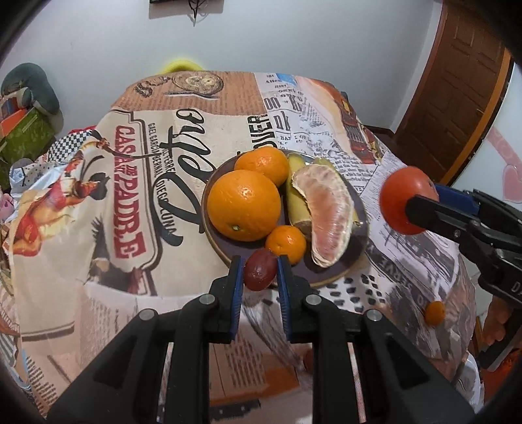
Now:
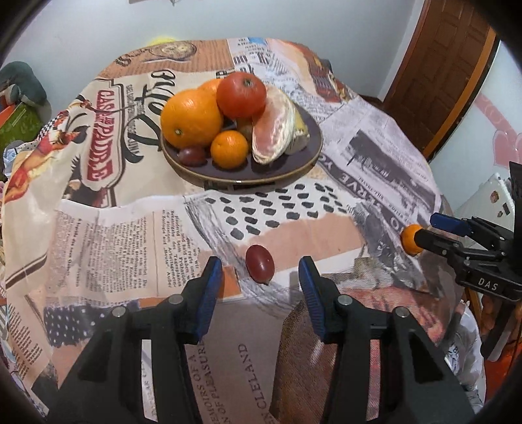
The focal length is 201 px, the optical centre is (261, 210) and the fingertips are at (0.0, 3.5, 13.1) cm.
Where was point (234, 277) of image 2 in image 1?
[293, 374]
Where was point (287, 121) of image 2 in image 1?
[348, 221]
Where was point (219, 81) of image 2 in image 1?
[267, 154]
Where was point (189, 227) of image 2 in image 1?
[249, 332]
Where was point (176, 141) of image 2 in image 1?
[229, 233]
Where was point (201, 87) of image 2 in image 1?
[250, 160]
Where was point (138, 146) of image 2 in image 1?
[173, 221]
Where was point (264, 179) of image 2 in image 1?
[321, 282]
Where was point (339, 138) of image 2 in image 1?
[378, 212]
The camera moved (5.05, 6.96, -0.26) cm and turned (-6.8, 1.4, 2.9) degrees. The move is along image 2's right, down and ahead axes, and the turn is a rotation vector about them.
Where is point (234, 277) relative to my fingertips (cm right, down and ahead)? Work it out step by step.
In image 1: (293, 374)
Lens distortion: too large to triangulate
Depth by eye ≈ 14.2 cm
Right of the camera ≈ -2.0 cm
Down from the camera ≈ 5.0 cm
Offset = (right, down, depth) - fingertips = (-2.0, 5.0, 14.2) - (0.0, 3.5, 13.1) = (-2.0, 1.5, 1.1) cm
Is that point where the fingertips would close? maybe
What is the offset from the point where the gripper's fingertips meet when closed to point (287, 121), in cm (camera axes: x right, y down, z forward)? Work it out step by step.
In image 1: (348, 221)
Lens distortion: too large to triangulate
Depth by eye ≈ 17.6 cm
Right of the camera ≈ 2.4 cm
Down from the camera ≈ -8.3 cm
Offset = (right, down, depth) - fingertips = (2.4, -8.3, 17.6) - (0.0, 3.5, 13.1) = (2.4, -11.8, 4.5) cm
Is that point where the fingertips would close? no
